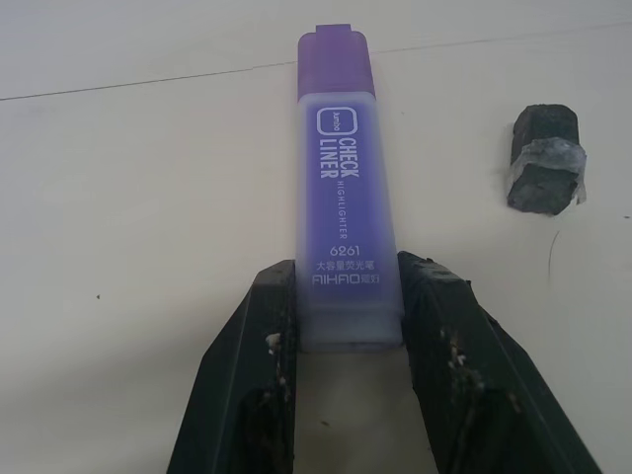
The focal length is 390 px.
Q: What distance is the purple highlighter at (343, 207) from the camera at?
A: 101 millimeters.
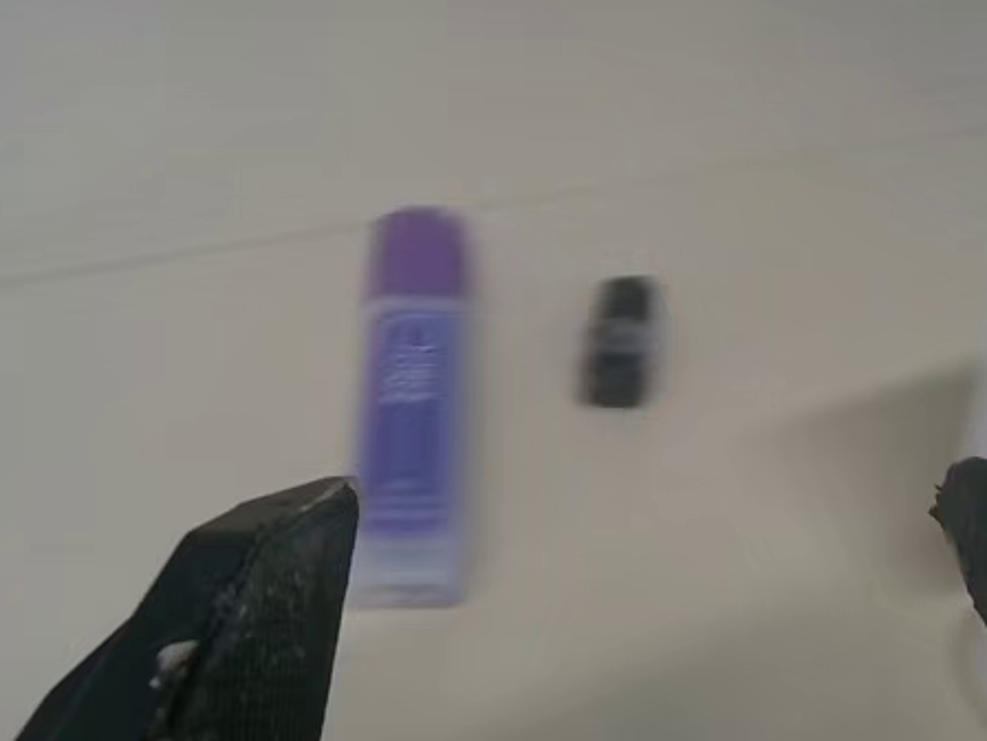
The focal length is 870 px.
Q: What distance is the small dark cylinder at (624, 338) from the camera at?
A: 216 millimeters.
